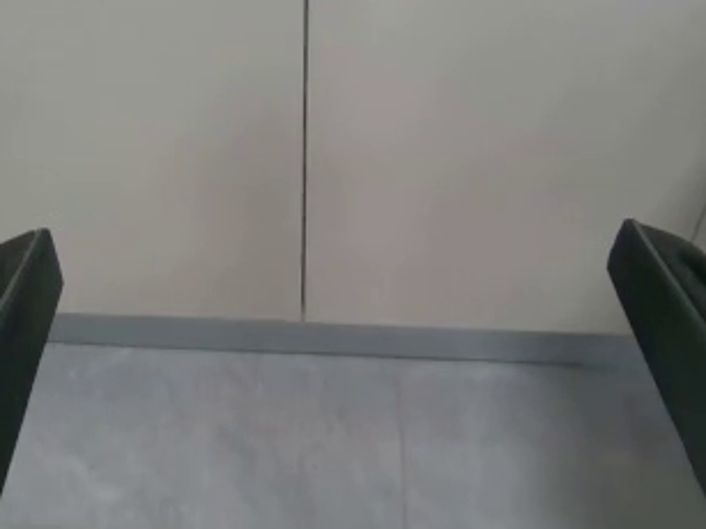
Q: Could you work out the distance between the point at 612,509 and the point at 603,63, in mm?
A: 494 mm.
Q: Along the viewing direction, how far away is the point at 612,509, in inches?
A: 34.0 in.
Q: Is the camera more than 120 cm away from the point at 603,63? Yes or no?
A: No.
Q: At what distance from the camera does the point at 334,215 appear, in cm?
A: 79.2 cm.
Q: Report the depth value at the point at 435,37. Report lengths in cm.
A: 66.3 cm.
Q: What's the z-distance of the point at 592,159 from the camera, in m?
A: 0.751 m.
